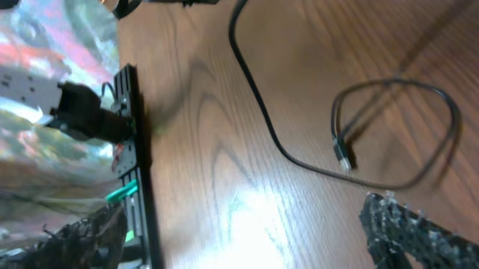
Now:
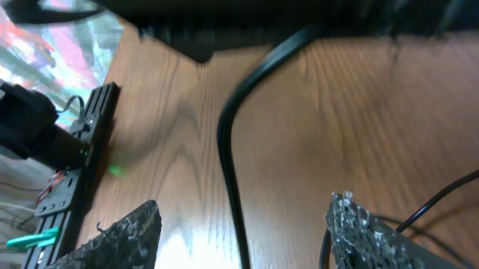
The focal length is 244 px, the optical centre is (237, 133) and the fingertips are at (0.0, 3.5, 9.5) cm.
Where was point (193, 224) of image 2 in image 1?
[232, 142]
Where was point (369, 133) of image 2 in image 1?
[352, 24]
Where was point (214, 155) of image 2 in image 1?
[231, 88]
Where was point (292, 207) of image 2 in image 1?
[302, 102]
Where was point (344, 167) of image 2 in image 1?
[337, 57]
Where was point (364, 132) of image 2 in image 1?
[348, 25]
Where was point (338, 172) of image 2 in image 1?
[332, 63]
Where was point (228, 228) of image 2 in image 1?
[259, 135]
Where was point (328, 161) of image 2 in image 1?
[323, 58]
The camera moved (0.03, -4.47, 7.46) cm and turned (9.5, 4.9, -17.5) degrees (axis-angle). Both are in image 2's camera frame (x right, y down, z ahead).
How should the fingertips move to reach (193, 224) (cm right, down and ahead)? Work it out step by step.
Match in image 1: (232, 142)
Lens distortion: small
Corrected for the turn = (232, 142) rotated by (-9.5, -4.9, 17.5) degrees = (202, 177)
Parallax in y = 177 - 224 = -47 px
Pixels from centre = 177 - 133 = 44 px
Depth = (focal length * move down - pixels from centre * move ahead) / parallax = (244 * (-4.47) - 44 * 7.46) / (-47) = (-1090.68 - 328.24) / (-47) = -1418.92 / (-47) = 30.2 cm
Right of the camera = (x - centre x) * depth / focal length = (193 - 237) * 30.2 / 244 = -5.4 cm
Down from the camera = (y - centre y) * depth / focal length = (224 - 133) * 30.2 / 244 = 11.3 cm
Offset = (right, down, depth) - fingertips = (-5.4, 11.3, 30.2) - (0.0, 3.5, 9.5) = (-5.4, 7.8, 20.7) cm
If I closed now, would that point be between the fingertips? no
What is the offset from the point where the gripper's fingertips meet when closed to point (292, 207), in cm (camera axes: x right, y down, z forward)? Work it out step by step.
Match in image 1: (302, 102)
Lens distortion: small
Corrected for the turn = (302, 102) rotated by (-9.5, -4.9, 17.5) degrees = (280, 160)
Parallax in y = 160 - 207 = -47 px
Pixels from centre = 160 - 133 = 27 px
Depth = (focal length * move down - pixels from centre * move ahead) / parallax = (244 * (-4.47) - 27 * 7.46) / (-47) = (-1090.68 - 201.42) / (-47) = -1292.1 / (-47) = 27.5 cm
Right of the camera = (x - centre x) * depth / focal length = (292 - 237) * 27.5 / 244 = 6.2 cm
Down from the camera = (y - centre y) * depth / focal length = (207 - 133) * 27.5 / 244 = 8.3 cm
Offset = (right, down, depth) - fingertips = (6.2, 8.3, 27.5) - (0.0, 3.5, 9.5) = (6.2, 4.8, 18.0) cm
If I closed now, would that point be between the fingertips? no
